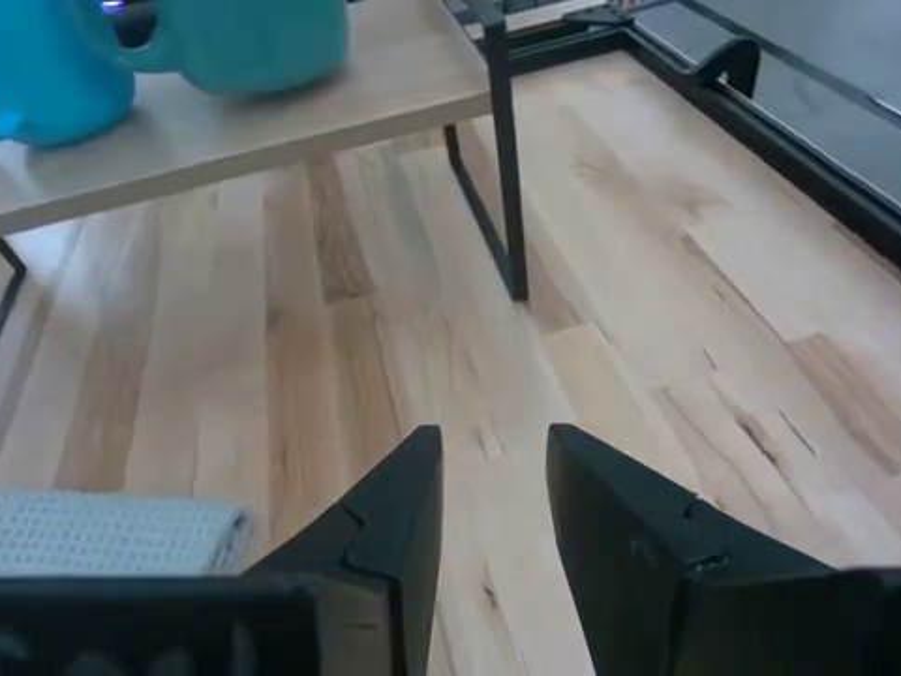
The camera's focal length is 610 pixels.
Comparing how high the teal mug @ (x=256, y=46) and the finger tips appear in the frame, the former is higher.
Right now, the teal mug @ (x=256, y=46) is 0.278 meters from the gripper tips.
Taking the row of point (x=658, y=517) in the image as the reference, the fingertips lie above it.
